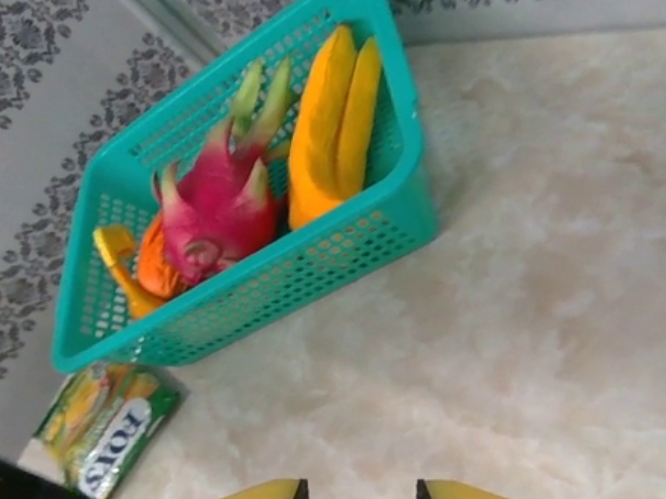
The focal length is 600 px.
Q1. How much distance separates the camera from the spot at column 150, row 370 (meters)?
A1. Somewhere near 0.568 m.

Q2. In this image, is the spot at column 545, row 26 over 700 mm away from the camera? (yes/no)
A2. no

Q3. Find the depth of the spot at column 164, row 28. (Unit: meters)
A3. Maybe 0.734 m.

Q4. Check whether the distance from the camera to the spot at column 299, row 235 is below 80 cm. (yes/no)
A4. yes

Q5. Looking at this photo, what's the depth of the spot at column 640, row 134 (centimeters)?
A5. 39.3 cm from the camera.

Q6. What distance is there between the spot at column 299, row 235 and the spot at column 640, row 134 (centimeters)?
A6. Roughly 23.7 cm.

